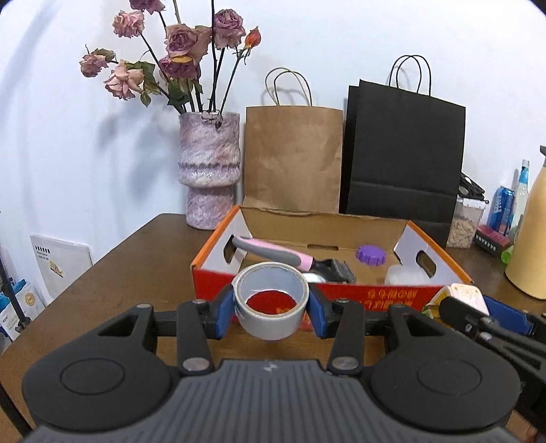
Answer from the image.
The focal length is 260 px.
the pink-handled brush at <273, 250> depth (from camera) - 33.4 cm
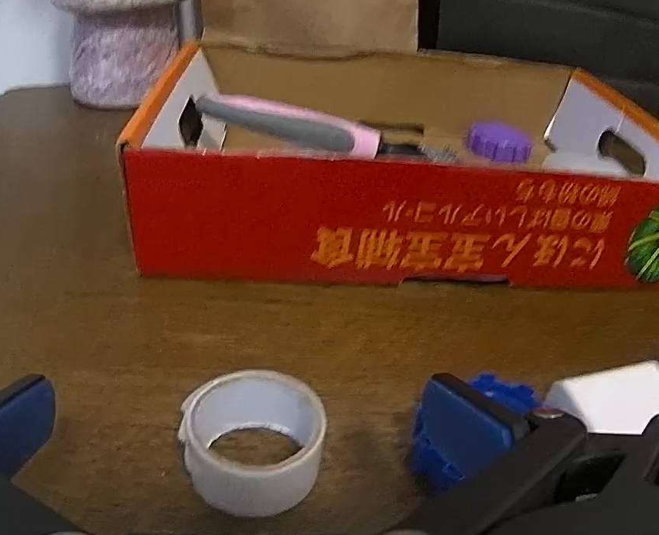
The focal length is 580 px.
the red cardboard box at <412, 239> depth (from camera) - 26.9 cm
